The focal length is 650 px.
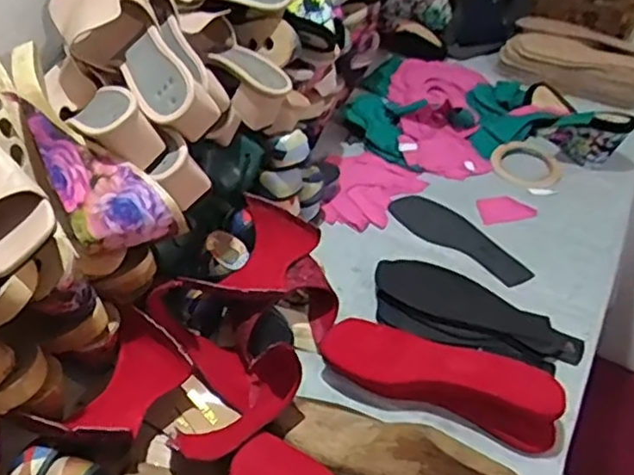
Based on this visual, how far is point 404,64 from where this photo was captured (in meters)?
1.285

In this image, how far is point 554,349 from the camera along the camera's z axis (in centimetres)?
77.6

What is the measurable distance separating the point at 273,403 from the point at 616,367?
1.477m

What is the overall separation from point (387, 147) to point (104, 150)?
55.6 centimetres

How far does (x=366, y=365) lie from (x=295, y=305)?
0.129m

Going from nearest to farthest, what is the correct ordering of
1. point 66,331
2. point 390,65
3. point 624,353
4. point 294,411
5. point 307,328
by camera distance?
point 66,331
point 294,411
point 307,328
point 390,65
point 624,353

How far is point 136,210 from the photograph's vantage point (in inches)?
22.59

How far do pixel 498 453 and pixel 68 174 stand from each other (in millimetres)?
507

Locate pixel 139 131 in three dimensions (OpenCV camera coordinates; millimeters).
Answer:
(-165, -99, 600)

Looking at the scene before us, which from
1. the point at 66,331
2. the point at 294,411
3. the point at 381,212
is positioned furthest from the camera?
the point at 381,212

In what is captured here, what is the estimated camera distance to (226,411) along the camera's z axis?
25.74 inches

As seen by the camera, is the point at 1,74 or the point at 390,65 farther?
the point at 390,65

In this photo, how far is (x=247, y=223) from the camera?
81.6 cm

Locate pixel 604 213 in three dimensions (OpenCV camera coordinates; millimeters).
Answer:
(399, -29, 987)

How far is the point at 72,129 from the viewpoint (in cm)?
59.7

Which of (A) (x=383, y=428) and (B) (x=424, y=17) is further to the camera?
(B) (x=424, y=17)

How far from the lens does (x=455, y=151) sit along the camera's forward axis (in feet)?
3.616

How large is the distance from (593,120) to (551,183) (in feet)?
0.395

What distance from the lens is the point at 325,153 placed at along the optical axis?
1.070 metres

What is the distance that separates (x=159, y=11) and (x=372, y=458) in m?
0.519

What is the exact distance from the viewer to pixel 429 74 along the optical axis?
1.238 meters

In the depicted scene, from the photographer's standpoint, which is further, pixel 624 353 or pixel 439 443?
pixel 624 353

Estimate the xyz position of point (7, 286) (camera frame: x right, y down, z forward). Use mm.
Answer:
(-237, 36, 469)
